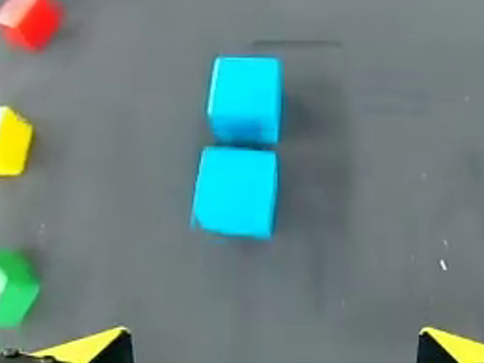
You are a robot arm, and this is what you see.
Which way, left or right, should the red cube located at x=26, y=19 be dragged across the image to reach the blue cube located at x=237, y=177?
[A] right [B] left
A
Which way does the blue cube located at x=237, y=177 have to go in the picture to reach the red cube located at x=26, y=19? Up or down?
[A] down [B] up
B
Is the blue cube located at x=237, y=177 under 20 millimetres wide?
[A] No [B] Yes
A
